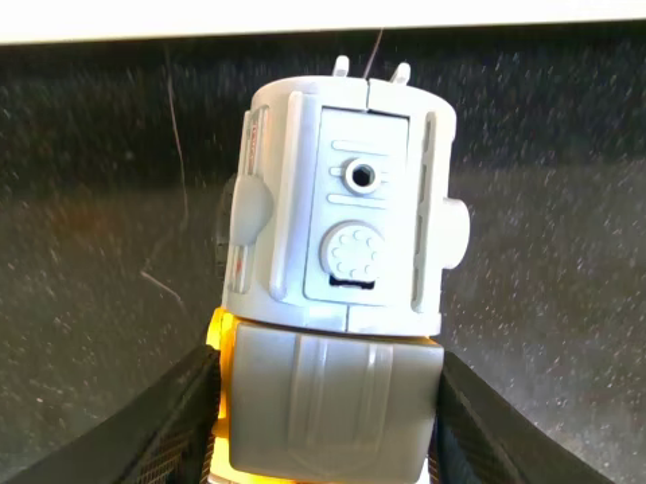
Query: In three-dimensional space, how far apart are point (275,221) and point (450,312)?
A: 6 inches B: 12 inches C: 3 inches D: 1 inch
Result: A
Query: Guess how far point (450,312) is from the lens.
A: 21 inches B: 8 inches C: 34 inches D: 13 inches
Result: B
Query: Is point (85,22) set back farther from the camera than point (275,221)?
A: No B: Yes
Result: B
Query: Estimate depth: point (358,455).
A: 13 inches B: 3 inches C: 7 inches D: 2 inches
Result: B
